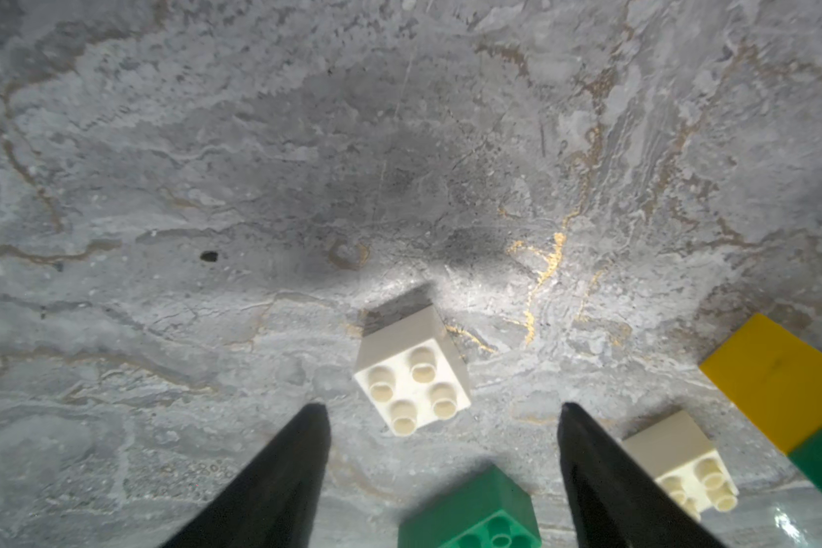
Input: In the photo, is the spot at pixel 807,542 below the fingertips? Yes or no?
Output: yes
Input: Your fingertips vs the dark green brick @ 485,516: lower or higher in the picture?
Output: higher
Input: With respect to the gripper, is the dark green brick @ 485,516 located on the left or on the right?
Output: right
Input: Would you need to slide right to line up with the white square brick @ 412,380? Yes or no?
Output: no
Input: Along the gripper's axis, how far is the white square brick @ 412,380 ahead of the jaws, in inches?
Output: 0.7 inches
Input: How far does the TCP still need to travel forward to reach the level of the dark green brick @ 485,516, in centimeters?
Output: 1.6 centimeters
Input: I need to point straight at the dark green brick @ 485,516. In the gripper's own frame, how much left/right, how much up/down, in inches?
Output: 0.7 inches right, 3.2 inches down
